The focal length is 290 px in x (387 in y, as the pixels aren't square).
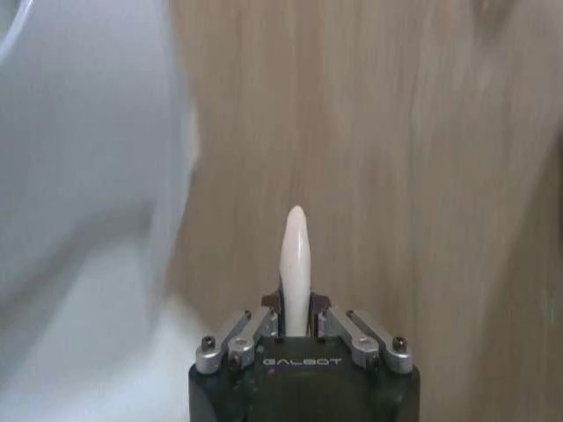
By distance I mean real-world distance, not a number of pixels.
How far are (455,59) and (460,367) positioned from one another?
30.9cm

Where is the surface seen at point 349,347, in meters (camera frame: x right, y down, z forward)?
(0.033, 0.047, 0.136)

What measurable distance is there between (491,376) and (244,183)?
0.421m

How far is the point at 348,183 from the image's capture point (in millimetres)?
429

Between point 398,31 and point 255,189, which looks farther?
point 255,189

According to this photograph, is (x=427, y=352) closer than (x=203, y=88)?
Yes

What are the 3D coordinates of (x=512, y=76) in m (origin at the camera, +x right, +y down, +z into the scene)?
(0.284, -0.127, 0.339)

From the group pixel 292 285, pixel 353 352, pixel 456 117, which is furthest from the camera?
pixel 456 117

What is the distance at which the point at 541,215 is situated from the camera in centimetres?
33.7

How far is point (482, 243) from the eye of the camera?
36.4 centimetres

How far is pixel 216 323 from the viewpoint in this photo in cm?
54.9

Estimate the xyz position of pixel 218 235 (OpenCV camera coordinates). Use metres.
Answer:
(-0.115, 0.027, 0.533)

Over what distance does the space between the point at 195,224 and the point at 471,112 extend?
46.6cm

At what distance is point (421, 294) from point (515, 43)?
0.854 ft

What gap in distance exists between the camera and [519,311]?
0.353 metres

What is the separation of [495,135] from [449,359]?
230 mm

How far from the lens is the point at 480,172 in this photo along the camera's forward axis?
0.359 metres

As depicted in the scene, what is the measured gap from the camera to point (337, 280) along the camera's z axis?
0.447 meters

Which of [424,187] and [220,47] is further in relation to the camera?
[220,47]

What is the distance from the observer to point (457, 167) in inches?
14.54

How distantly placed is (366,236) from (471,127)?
0.565 ft

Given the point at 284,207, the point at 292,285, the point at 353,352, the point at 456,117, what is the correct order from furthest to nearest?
the point at 284,207, the point at 456,117, the point at 292,285, the point at 353,352

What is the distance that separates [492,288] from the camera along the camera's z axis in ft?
1.192
